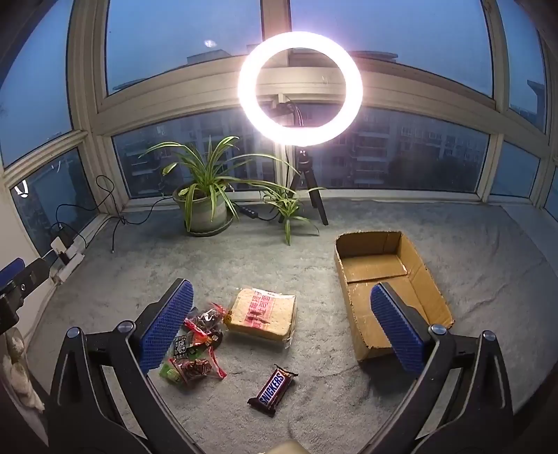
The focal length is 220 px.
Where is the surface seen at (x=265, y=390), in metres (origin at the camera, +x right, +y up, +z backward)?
(-0.020, -0.237, -0.233)

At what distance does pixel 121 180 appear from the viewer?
70.3 cm

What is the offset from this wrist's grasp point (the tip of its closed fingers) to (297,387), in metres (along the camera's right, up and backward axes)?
(0.025, -0.209, -0.118)

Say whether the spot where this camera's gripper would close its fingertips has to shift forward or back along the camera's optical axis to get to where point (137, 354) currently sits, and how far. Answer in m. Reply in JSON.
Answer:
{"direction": "back", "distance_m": 0.074}

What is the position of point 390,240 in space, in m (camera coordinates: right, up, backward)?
(0.255, -0.044, -0.449)

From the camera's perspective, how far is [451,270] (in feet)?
1.289

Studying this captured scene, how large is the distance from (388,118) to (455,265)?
0.478m

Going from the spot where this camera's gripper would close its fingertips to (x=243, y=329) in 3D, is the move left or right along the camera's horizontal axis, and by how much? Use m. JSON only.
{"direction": "left", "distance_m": 0.061}

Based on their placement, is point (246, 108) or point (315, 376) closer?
point (315, 376)

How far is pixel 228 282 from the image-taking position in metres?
0.433

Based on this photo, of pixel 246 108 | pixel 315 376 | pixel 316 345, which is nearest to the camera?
pixel 315 376

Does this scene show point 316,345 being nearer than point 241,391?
No

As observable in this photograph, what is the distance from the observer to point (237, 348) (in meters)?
0.308

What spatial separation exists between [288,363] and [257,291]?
5.36 inches

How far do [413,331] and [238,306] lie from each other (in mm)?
319

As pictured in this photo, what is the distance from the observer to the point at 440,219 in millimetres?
569

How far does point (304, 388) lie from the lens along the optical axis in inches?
9.66

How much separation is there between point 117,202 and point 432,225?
3.833 feet

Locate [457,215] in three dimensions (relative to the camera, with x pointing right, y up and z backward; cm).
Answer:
(63.6, 1.9, -57.7)

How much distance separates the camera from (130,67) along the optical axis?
0.442 meters

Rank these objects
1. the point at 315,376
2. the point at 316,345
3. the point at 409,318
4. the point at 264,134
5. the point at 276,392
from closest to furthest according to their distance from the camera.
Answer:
the point at 409,318
the point at 276,392
the point at 315,376
the point at 316,345
the point at 264,134

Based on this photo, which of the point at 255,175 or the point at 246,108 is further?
the point at 255,175

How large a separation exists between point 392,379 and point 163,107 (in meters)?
0.833

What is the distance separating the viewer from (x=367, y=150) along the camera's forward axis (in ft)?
2.077

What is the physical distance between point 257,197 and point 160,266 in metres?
0.377

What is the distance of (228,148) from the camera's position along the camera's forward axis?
2.110 feet

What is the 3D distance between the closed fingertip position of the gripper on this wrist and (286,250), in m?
0.382
